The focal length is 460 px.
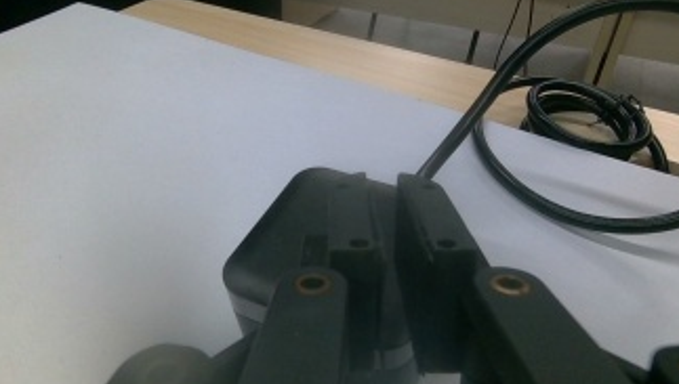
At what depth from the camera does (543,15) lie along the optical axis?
1250 mm

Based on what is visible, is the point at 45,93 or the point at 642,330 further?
the point at 45,93

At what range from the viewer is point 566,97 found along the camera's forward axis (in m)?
0.306

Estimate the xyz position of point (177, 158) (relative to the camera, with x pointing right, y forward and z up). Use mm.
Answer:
(-95, 268, 20)

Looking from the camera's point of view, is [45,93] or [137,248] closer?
[137,248]

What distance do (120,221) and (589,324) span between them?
0.717ft

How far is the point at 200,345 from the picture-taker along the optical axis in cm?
17.9

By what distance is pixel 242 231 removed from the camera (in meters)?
0.222

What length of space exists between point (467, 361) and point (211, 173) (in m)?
0.206

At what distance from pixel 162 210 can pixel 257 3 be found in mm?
1028

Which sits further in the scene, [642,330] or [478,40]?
[478,40]

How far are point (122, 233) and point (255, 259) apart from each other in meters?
0.120

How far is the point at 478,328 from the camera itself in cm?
6.6

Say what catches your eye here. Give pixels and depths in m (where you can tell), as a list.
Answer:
- cable [579,108]
- box [265,248]: 0.140 m

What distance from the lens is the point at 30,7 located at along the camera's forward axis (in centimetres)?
67.0

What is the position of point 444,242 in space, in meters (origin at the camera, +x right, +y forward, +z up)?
(0.018, 0.079, -0.009)

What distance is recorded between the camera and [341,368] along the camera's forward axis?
0.053m

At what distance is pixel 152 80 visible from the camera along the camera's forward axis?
0.338 metres
